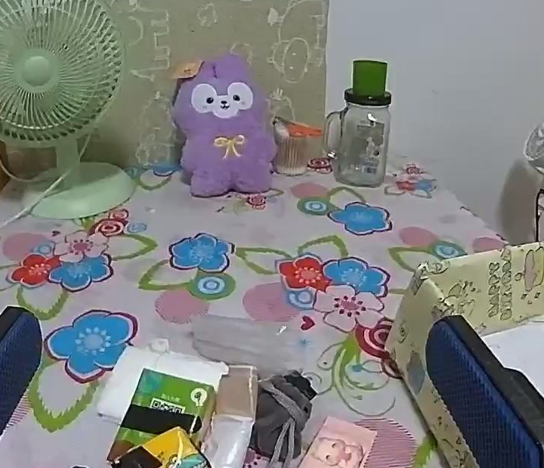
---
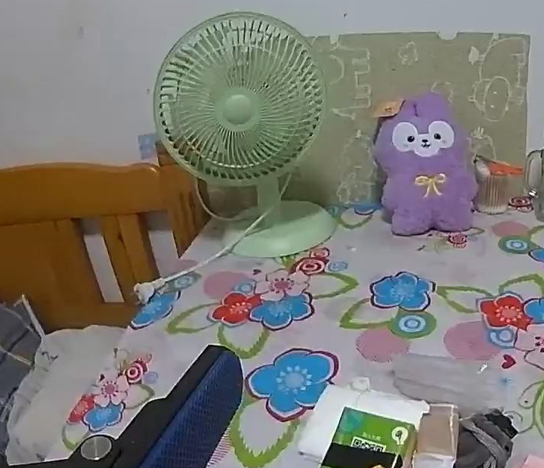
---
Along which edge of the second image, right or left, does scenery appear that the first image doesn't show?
left
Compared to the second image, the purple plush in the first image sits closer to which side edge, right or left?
left
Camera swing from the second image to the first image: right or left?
right
